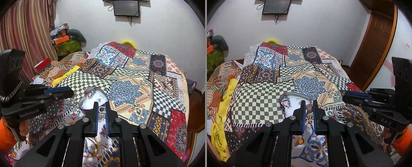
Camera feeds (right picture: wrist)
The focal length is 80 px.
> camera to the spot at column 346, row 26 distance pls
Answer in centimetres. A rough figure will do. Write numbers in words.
One hundred twenty-six centimetres.
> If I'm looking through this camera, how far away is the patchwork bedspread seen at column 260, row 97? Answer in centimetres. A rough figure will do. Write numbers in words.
Twenty-four centimetres.
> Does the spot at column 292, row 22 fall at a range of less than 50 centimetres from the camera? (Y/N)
N.
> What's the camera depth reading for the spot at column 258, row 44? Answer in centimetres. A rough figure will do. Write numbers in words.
Forty-seven centimetres.
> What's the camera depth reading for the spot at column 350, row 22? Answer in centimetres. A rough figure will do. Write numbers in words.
One hundred nineteen centimetres.
